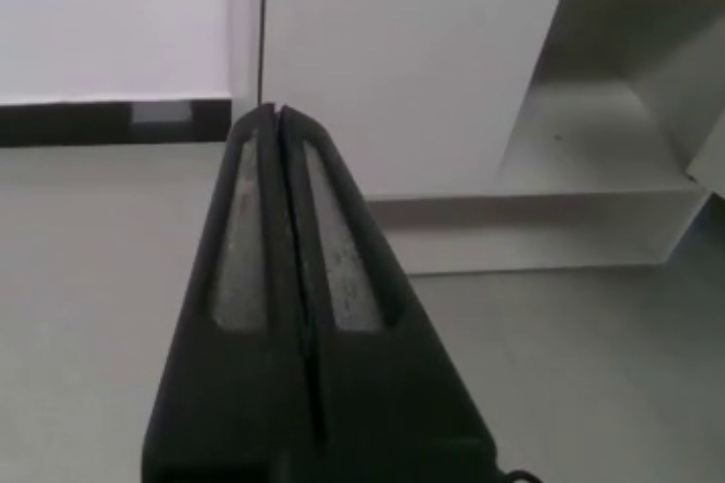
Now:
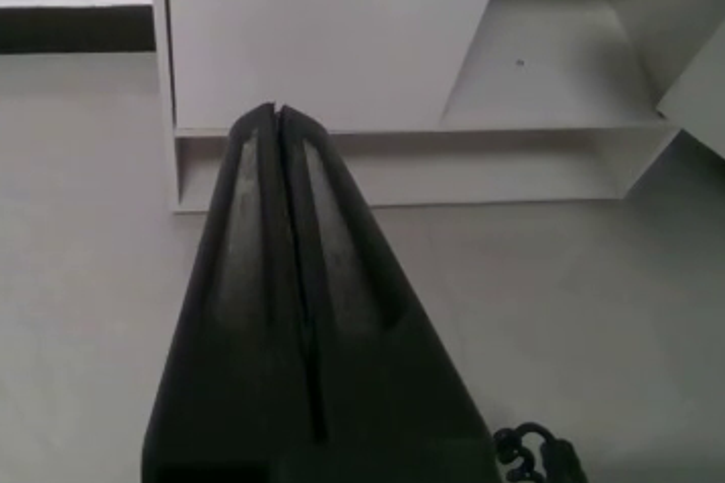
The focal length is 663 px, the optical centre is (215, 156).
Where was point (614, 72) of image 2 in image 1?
[643, 143]
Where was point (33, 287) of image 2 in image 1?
[123, 351]
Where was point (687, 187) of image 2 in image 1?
[721, 252]
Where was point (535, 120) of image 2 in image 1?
[579, 186]
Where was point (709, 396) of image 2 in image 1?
out of view
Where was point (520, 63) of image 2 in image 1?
[559, 138]
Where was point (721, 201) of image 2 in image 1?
out of view
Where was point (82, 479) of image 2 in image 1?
out of view
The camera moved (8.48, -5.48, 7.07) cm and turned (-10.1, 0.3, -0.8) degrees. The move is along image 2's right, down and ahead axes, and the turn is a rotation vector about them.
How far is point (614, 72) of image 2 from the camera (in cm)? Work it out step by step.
Match in image 1: (643, 143)
Lens distortion: too large to triangulate
Depth by eye ≈ 71.3 cm
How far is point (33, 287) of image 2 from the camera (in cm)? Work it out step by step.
Match in image 1: (123, 351)
Lens distortion: small
With the camera's turn undone = (123, 351) rotated by (10.1, -0.3, 0.8) degrees = (121, 228)
Parallax in x = 121 − 33 = 88 px
Pixels from centre = 121 − 215 = -94 px
Depth = (focal length × move right − pixels from centre × move ahead) ÷ parallax = (663 × 8.48 − (-94) × 7.07) ÷ 88 = (5622.24 − (-664.58)) ÷ 88 = 6286.82 ÷ 88 = 71.4 cm
